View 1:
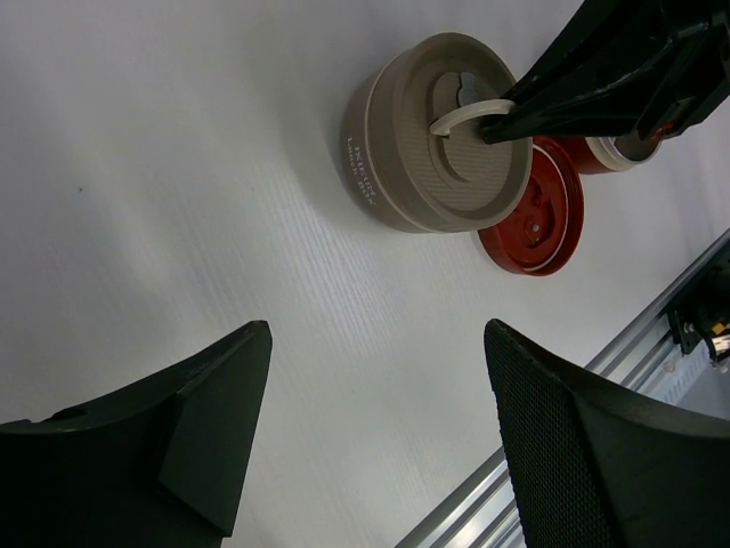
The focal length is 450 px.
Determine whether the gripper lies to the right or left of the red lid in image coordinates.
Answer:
left
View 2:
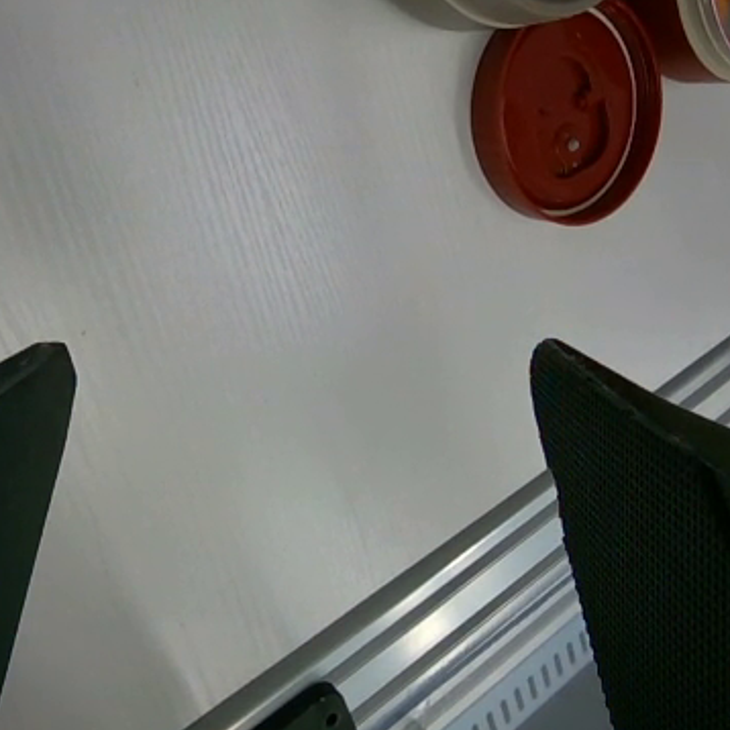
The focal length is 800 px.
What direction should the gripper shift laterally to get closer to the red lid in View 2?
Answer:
right
